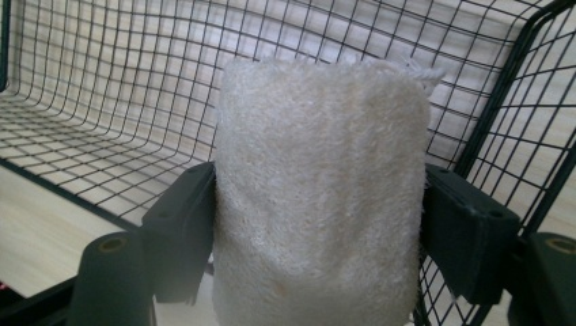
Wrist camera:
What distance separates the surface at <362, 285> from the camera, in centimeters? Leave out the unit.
7.3

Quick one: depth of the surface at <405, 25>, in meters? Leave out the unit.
0.158

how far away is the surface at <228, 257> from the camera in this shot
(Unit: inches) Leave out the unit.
3.2

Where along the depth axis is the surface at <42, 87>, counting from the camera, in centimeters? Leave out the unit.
25.1

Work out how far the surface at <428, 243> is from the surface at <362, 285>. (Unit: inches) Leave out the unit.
1.0

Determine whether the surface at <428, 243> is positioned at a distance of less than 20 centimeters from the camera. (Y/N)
Y.

